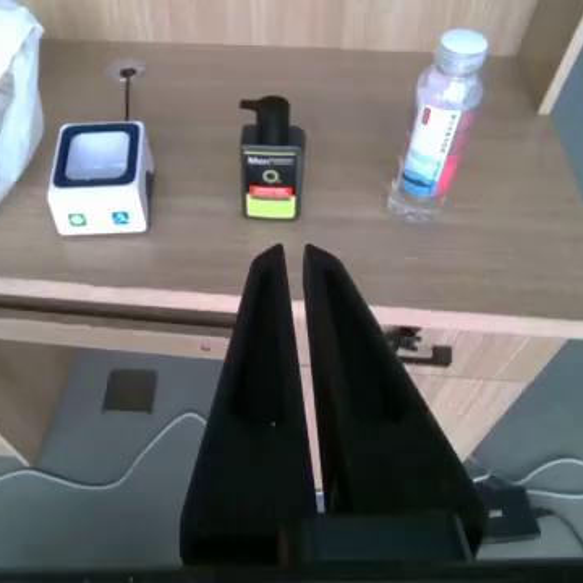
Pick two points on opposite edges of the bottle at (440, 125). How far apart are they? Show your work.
True size ≈ 4.7 cm
Opposite edges: (415, 119), (465, 132)
Apparent size = √((465 - 415)² + (132 - 119)²) = 52 px
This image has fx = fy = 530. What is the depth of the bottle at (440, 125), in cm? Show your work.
Depth = focal length × true size / apparent size = 530 × 4.7 / 52 = 47.9 cm
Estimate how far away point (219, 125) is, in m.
0.666
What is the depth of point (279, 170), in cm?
53.1
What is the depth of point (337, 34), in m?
0.700
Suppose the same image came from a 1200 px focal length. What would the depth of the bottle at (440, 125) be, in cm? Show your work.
Depth = focal length × true size / apparent size = 1200 × 4.7 / 52 = 108.5 cm
